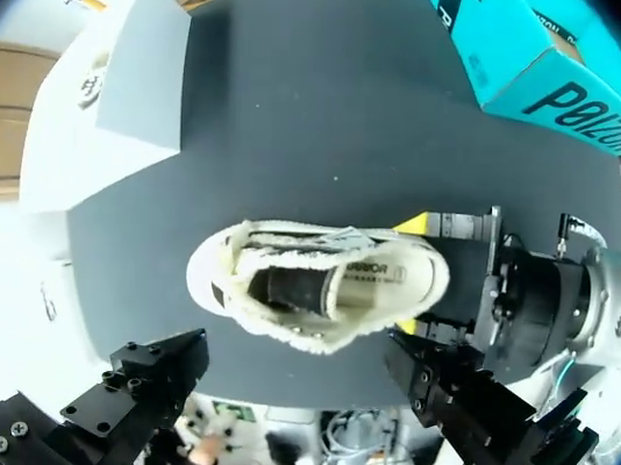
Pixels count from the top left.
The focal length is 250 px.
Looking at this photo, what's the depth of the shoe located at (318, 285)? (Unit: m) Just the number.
0.188
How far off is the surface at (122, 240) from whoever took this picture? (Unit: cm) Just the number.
31.0
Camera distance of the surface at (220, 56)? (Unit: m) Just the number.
0.266
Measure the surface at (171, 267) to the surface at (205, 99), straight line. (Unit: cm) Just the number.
23.4
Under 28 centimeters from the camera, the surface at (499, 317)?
yep
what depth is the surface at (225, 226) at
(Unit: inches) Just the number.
10.9
